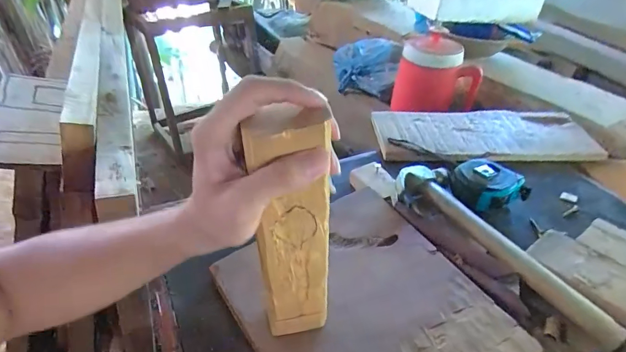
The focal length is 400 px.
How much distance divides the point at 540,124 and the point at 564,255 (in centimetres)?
33.8

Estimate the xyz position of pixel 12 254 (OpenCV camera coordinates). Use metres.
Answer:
(-0.247, 0.065, 0.315)

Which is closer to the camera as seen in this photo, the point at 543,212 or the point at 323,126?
the point at 323,126

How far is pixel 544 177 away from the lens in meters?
0.60

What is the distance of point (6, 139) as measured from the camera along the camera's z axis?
1.902 feet

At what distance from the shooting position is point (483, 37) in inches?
40.65

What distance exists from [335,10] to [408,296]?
4.428 feet

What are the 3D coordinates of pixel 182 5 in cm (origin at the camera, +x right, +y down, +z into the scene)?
(-58.6, -75.8, 179.0)

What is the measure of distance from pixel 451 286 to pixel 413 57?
0.73 meters

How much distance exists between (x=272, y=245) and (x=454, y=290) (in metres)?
0.22

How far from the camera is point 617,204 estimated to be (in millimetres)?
556

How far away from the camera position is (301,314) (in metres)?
0.34

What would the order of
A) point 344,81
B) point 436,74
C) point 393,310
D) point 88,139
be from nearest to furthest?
point 393,310 < point 88,139 < point 436,74 < point 344,81

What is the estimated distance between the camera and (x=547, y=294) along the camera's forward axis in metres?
0.41

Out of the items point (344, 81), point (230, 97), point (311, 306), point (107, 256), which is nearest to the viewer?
point (230, 97)

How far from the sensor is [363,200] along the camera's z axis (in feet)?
1.65

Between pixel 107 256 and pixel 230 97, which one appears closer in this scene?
pixel 230 97

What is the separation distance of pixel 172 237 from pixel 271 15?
1901mm

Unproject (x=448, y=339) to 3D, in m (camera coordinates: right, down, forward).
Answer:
(0.126, 0.152, 0.362)

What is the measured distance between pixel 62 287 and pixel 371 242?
30.8cm

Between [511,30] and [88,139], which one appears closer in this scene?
[88,139]

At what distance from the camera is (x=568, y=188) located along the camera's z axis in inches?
23.03

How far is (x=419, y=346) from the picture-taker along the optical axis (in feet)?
1.16
